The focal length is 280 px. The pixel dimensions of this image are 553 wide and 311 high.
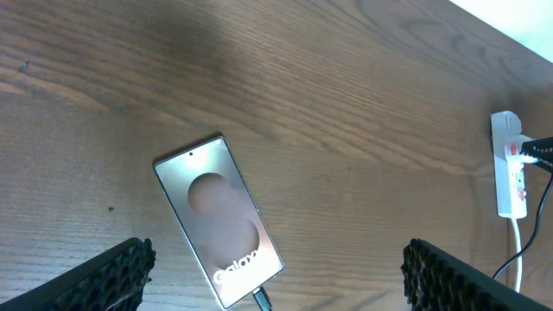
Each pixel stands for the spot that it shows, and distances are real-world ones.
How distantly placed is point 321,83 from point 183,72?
18.1cm

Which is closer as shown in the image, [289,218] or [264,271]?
[264,271]

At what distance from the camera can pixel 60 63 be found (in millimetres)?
251

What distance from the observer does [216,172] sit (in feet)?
0.959

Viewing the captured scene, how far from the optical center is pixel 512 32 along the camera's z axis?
2.130ft

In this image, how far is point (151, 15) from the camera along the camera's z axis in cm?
29.3

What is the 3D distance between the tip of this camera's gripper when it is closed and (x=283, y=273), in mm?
249

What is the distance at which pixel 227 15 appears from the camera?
33.3 cm

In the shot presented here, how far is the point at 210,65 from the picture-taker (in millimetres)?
316

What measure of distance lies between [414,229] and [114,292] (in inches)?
17.15

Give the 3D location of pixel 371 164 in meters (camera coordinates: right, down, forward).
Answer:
(0.134, 0.013, 0.405)

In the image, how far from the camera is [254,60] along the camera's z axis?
0.342 metres

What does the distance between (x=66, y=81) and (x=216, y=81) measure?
5.47 inches

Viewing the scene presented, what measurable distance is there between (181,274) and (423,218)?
36.4 cm

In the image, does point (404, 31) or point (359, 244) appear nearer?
point (359, 244)

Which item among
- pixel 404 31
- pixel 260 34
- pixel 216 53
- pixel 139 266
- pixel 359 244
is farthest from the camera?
pixel 404 31

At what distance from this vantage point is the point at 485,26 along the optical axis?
614 mm

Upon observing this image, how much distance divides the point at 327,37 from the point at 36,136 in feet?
1.163

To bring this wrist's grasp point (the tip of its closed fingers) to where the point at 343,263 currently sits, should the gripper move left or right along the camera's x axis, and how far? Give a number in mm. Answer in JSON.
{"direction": "right", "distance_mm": 84}

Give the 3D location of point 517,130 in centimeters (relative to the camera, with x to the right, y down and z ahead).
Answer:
(47.1, -5.0, 54.9)

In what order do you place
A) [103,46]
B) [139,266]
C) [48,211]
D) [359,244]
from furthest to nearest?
[359,244] → [103,46] → [48,211] → [139,266]

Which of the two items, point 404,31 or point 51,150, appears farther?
point 404,31

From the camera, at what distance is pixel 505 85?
0.619 metres

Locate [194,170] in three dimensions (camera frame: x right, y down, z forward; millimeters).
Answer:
(-85, 15, 283)

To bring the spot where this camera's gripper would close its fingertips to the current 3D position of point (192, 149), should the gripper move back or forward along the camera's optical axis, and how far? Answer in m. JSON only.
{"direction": "forward", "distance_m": 0.189}

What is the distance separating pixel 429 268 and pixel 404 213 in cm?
37.0

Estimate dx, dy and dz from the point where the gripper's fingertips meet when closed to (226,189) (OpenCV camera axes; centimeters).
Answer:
(-5.4, 0.2, 20.0)
